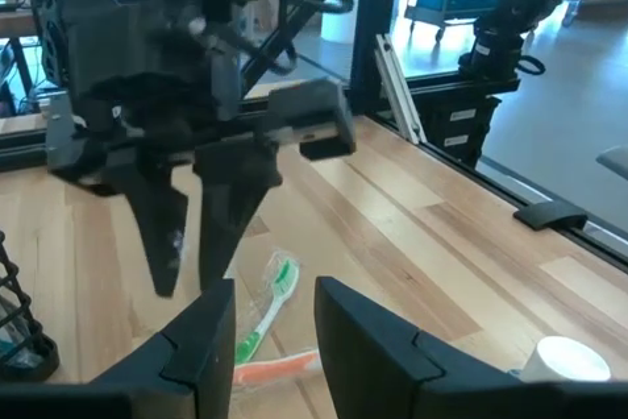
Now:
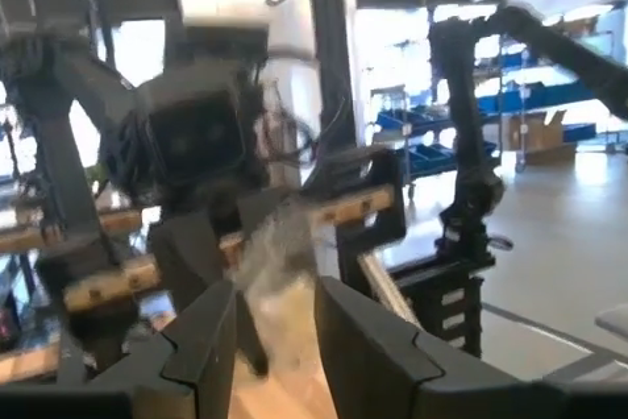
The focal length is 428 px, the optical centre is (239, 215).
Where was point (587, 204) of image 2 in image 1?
[625, 70]
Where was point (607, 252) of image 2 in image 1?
[624, 122]
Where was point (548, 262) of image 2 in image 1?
[559, 125]
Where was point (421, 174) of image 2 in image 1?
[458, 14]
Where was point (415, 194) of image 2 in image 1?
[444, 36]
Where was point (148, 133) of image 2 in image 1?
moved
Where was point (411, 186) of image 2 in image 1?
[442, 27]
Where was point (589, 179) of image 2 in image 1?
out of view
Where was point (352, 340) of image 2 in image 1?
on the gripper
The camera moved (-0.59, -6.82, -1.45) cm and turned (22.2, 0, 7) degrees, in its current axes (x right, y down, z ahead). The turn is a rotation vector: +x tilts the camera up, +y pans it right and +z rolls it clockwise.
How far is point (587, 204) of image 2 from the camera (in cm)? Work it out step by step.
In image 1: (625, 70)
Lens distortion: small
Corrected for the turn = (625, 70) rotated by (-22.2, 0, -7) degrees = (589, 198)
Parallax in y = 198 - 204 = -6 px, too small to triangulate
Estimated depth ≈ 369.3 cm
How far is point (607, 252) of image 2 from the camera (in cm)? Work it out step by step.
In image 1: (624, 122)
Lens distortion: small
Corrected for the turn = (624, 122) rotated by (-22.2, 0, -7) degrees = (609, 244)
Parallax in y = 244 - 252 = -8 px, too small to triangulate
Estimated depth ≈ 268.6 cm
